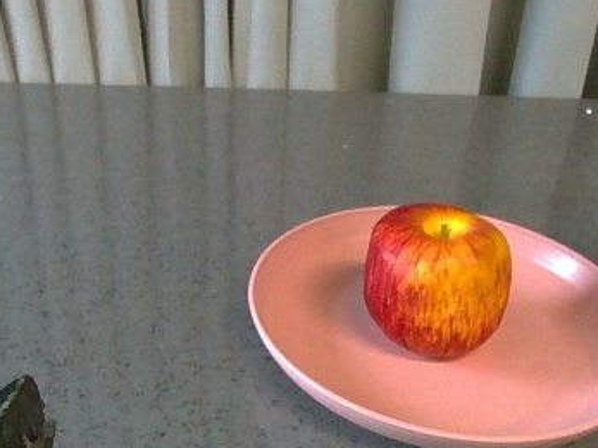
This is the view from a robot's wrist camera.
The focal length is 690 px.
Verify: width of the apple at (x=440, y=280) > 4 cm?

Yes.

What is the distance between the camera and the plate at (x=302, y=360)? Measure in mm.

The plate at (x=302, y=360) sits about 324 mm away.

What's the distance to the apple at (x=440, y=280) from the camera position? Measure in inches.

The camera is 12.0 in from the apple at (x=440, y=280).

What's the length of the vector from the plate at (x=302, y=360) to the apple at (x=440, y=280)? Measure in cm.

Roughly 7.4 cm in a straight line.

